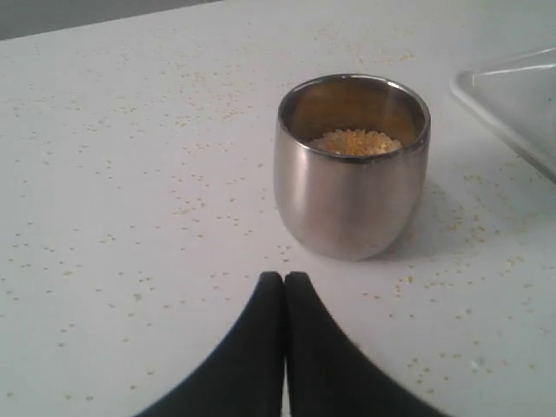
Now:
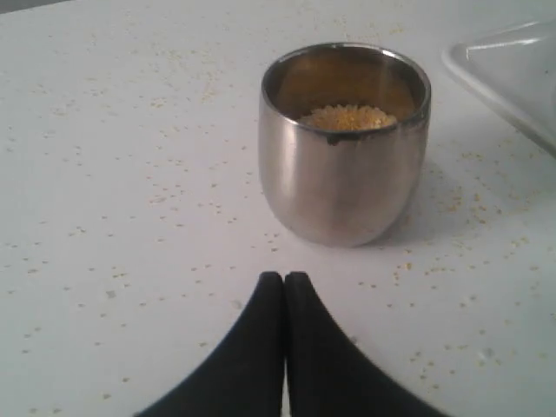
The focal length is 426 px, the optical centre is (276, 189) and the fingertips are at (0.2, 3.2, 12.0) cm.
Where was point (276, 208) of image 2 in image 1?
[288, 222]
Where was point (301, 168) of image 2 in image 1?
[312, 187]
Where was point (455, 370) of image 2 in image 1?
[449, 376]
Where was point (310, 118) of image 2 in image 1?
[321, 141]
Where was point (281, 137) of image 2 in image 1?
[295, 159]
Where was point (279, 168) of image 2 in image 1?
[292, 187]
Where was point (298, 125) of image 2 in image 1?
[309, 149]
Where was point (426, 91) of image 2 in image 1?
[426, 120]
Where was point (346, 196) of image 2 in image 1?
[352, 214]
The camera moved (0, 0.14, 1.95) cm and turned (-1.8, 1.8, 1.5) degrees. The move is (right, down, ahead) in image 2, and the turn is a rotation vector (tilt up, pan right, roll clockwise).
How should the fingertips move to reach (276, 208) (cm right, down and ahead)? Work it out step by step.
Match in image 1: (288, 222)
Lens distortion: small
Without the rotation = (288, 222) rotated by (1.8, -1.8, -1.5) degrees = (275, 208)
Parallax in x = 275 - 276 = -1 px, too small to triangulate
Depth: about 19.8 cm
Right of the camera = (x - centre x) * depth / focal length = (276 - 276) * 19.8 / 426 = 0.0 cm
Down from the camera = (y - centre y) * depth / focal length = (208 - 189) * 19.8 / 426 = 0.9 cm
Offset = (right, down, depth) - fingertips = (0.0, 0.9, 19.8) - (0.2, 3.2, 12.0) = (-0.2, -2.3, 7.8) cm
Would the fingertips close on that exact spot? no
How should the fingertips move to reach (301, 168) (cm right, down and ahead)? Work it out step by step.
Match in image 1: (312, 187)
Lens distortion: small
Without the rotation = (312, 187) rotated by (1.8, -1.8, -1.5) degrees = (298, 173)
Parallax in y = 173 - 168 = 5 px, too small to triangulate
Depth: about 16.9 cm
Right of the camera = (x - centre x) * depth / focal length = (301 - 276) * 16.9 / 426 = 1.0 cm
Down from the camera = (y - centre y) * depth / focal length = (168 - 189) * 16.9 / 426 = -0.8 cm
Offset = (right, down, depth) - fingertips = (1.0, -0.8, 16.9) - (0.2, 3.2, 12.0) = (0.8, -4.0, 4.9) cm
Would the fingertips close on that exact spot? no
